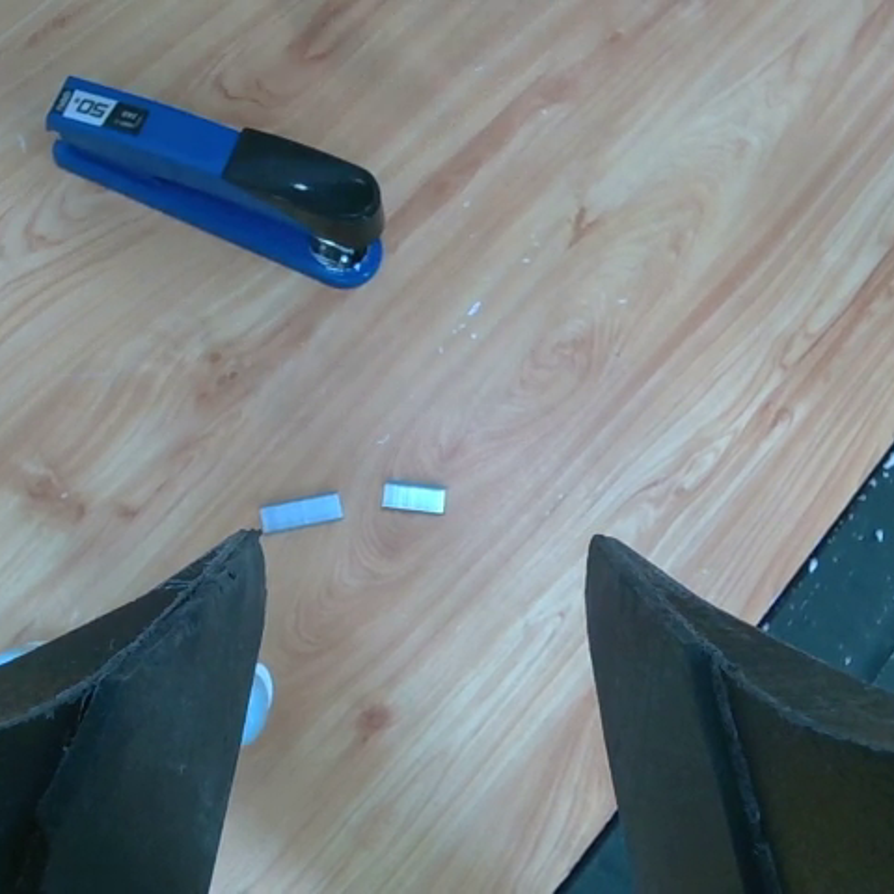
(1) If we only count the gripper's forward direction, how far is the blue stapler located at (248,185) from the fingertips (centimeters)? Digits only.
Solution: 20.9
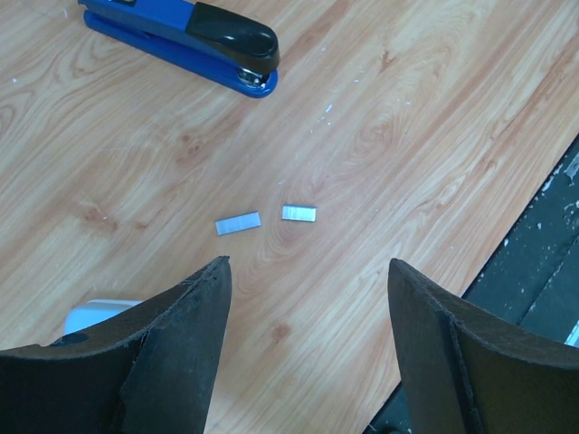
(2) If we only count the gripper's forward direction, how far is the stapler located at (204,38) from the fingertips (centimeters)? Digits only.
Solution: 18.8
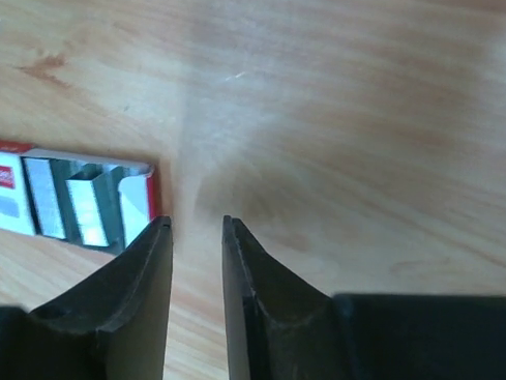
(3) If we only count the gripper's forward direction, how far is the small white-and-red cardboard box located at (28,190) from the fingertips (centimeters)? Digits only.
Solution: 3.0
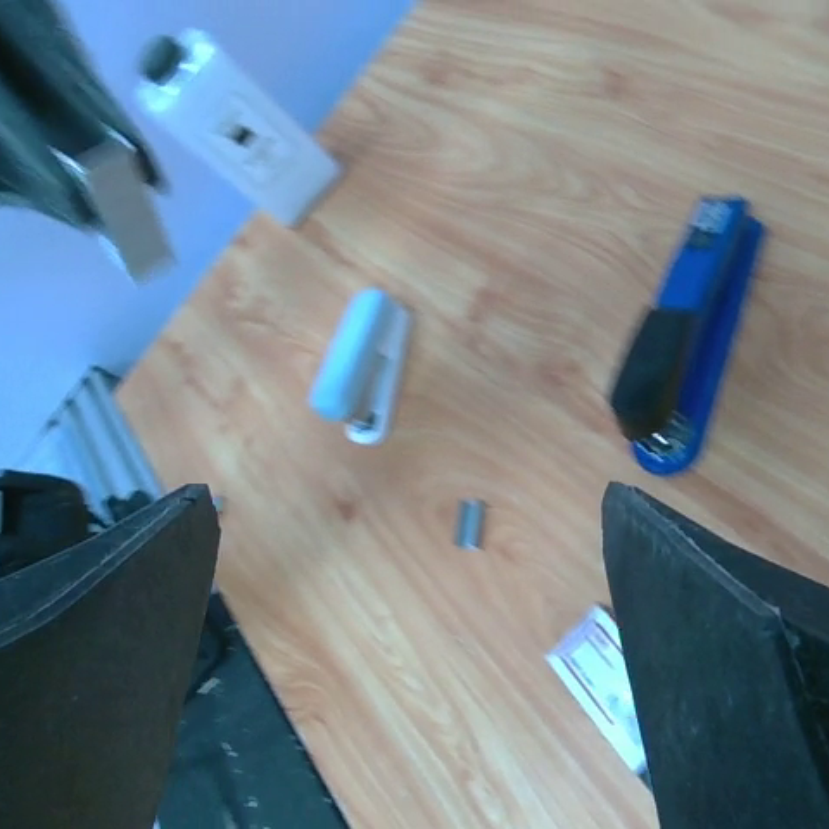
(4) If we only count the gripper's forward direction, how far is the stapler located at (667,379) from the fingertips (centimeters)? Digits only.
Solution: 15.3
